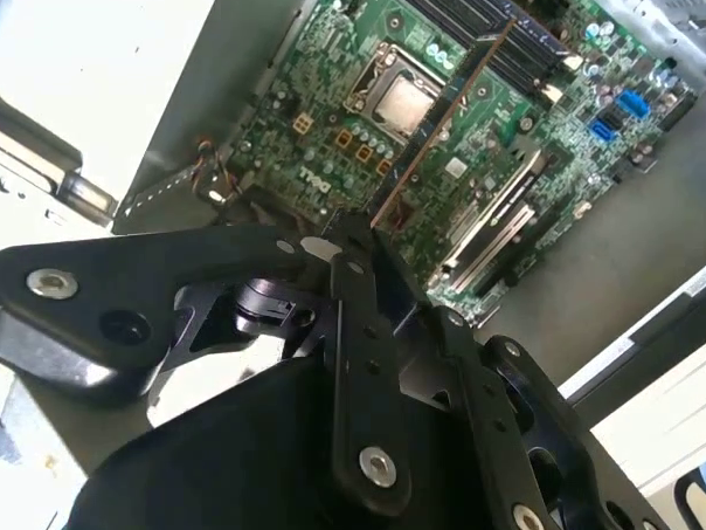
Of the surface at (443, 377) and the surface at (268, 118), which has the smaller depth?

the surface at (443, 377)

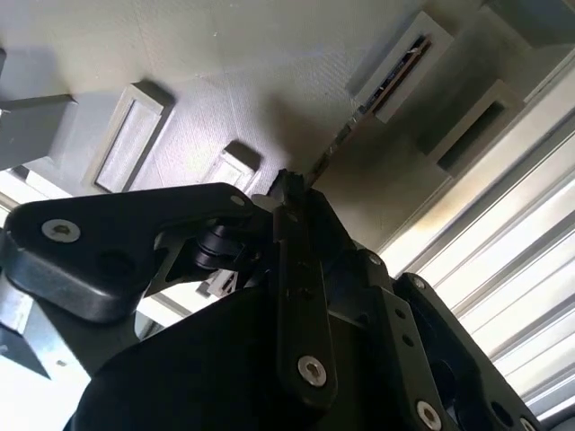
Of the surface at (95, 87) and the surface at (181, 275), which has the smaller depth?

the surface at (181, 275)

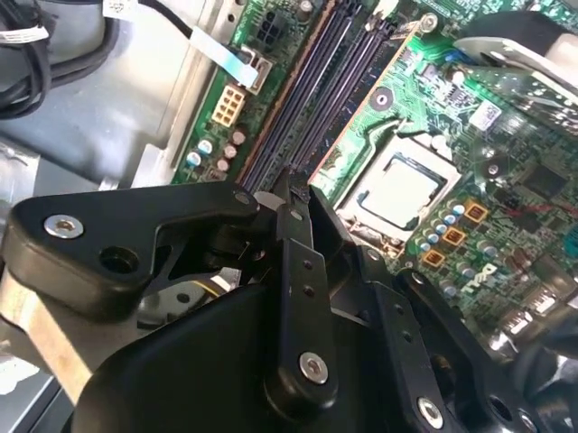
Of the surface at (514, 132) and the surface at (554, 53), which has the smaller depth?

the surface at (554, 53)

